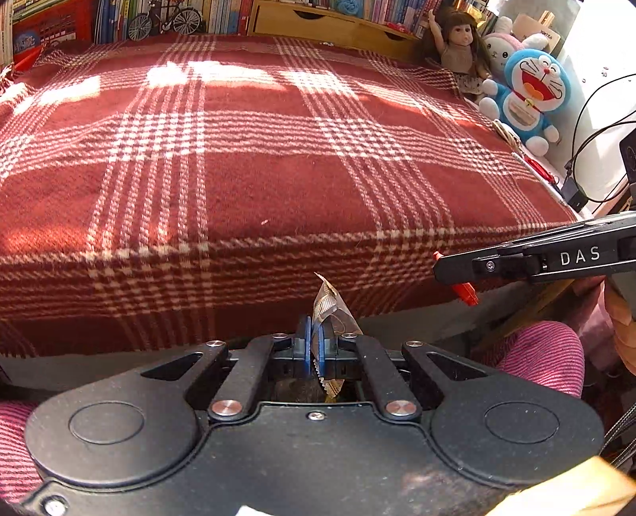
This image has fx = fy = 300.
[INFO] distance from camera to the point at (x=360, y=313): 13 inches
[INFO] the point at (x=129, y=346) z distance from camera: 9 inches
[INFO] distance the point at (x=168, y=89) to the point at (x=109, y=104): 3 inches
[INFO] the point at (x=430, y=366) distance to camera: 3 inches
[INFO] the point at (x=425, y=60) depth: 24 inches
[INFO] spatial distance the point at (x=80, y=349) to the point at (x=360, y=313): 12 inches
